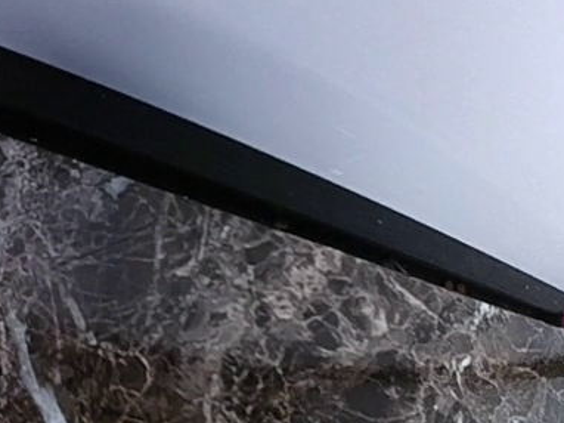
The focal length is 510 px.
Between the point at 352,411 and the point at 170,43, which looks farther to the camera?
the point at 352,411

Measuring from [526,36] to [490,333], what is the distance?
162 millimetres

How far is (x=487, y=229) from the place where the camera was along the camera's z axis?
0.25 m

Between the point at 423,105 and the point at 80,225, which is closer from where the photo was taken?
the point at 80,225

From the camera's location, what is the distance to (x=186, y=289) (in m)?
0.14

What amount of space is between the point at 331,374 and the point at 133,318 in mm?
73

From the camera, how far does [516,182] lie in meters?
0.20

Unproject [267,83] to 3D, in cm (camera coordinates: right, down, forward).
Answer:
(-0.4, -3.9, 15.3)

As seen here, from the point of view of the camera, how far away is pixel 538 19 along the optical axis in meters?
0.12

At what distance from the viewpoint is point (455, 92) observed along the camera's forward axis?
14.8 centimetres

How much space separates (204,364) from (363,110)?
0.308 feet

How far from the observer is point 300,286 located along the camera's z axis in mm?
169

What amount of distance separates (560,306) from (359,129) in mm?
264

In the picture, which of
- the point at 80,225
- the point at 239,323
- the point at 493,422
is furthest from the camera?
the point at 493,422

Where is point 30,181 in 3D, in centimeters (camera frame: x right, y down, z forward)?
(-6.6, -0.8, 12.3)

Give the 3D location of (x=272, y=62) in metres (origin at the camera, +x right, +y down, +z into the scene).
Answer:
(-0.002, -0.043, 0.144)

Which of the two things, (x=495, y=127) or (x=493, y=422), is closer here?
(x=495, y=127)

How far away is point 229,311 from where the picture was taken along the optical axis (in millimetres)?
150

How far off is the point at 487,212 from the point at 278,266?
0.12m

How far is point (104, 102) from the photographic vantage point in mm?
153

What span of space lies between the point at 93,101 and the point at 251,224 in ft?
0.21

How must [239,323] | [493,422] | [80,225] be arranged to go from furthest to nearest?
[493,422] > [239,323] > [80,225]

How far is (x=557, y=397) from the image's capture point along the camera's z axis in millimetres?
273
